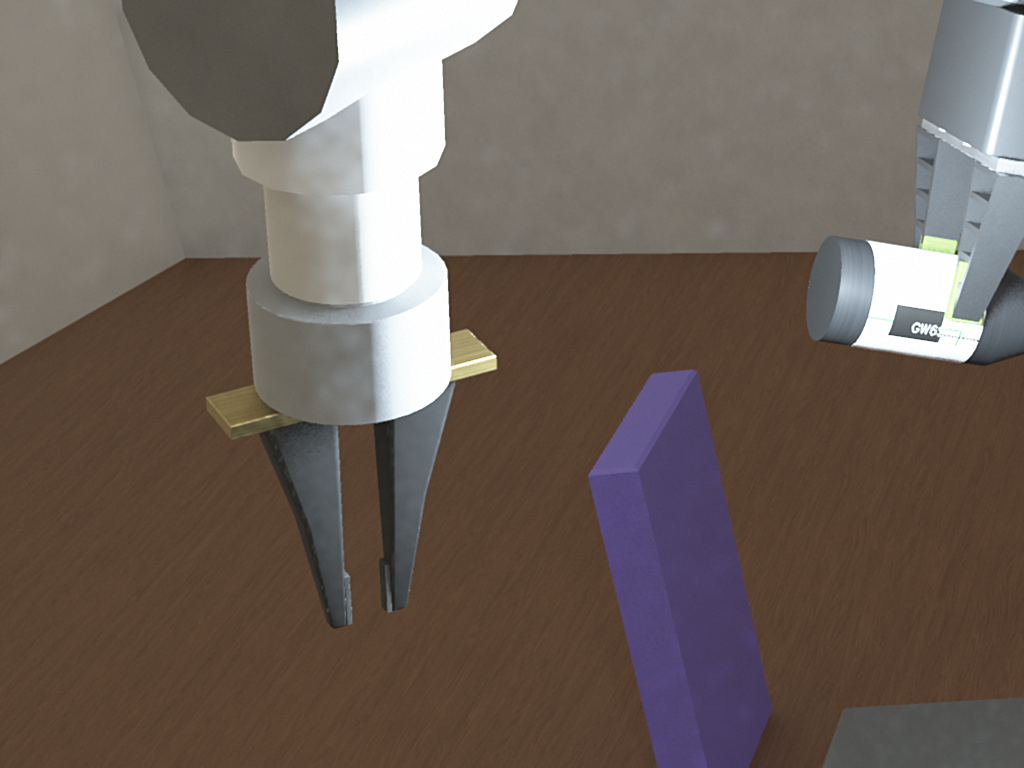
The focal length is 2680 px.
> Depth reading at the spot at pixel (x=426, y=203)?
It's 4.68 m away.
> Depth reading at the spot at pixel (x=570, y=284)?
It's 4.39 m away.
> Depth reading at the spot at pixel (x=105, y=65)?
It's 4.90 m away.
